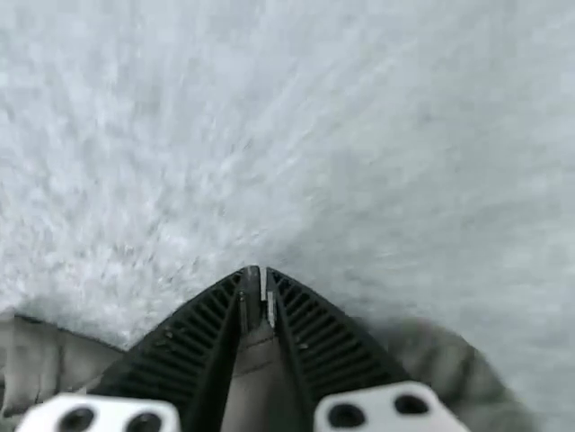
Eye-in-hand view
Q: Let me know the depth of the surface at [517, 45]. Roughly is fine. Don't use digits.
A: seventeen centimetres
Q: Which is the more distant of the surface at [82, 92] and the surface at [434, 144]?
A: the surface at [434, 144]
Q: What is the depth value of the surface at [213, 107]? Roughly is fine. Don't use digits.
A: sixteen centimetres
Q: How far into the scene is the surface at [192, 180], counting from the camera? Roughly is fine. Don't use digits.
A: seventeen centimetres
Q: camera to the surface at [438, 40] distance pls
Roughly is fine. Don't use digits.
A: seventeen centimetres
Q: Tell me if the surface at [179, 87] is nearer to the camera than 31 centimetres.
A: yes
